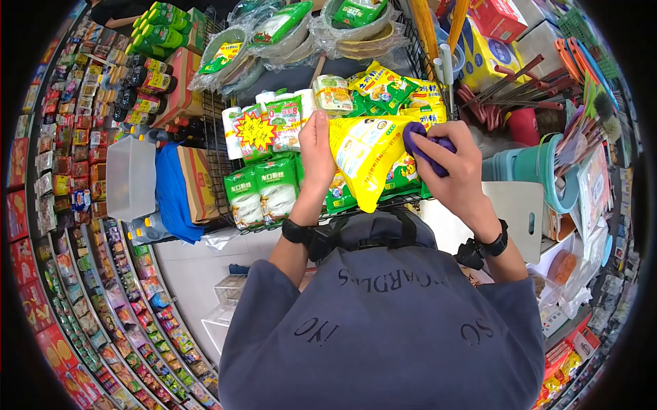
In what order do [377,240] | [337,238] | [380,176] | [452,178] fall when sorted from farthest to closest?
1. [337,238]
2. [377,240]
3. [380,176]
4. [452,178]

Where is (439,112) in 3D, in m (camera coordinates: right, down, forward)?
(0.346, -0.284, 0.533)

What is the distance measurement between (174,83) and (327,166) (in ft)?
2.265

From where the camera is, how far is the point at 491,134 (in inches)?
41.98

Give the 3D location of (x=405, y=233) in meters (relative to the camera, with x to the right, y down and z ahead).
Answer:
(0.161, 0.059, 0.410)

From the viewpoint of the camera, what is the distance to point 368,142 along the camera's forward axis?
0.272 m

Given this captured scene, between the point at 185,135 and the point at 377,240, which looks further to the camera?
the point at 185,135

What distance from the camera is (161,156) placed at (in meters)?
0.617

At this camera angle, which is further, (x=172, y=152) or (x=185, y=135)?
(x=185, y=135)

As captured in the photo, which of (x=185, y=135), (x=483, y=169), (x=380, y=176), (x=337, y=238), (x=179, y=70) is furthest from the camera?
(x=483, y=169)

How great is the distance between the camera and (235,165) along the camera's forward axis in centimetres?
80.3

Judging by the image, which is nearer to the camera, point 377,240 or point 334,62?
point 377,240

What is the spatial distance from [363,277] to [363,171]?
0.162m

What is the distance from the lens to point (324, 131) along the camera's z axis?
0.310m

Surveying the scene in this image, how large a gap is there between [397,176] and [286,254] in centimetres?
40.5

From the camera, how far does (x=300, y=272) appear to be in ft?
1.305

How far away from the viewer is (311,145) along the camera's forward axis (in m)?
0.311

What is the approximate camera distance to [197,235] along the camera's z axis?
2.256 ft

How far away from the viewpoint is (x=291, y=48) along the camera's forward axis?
1.701 ft

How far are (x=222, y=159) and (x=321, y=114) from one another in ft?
2.246

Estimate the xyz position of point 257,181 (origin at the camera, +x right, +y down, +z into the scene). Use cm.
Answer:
(-22.8, -7.7, 65.9)

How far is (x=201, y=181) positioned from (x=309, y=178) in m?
0.528

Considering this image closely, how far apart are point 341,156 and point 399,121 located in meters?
0.098
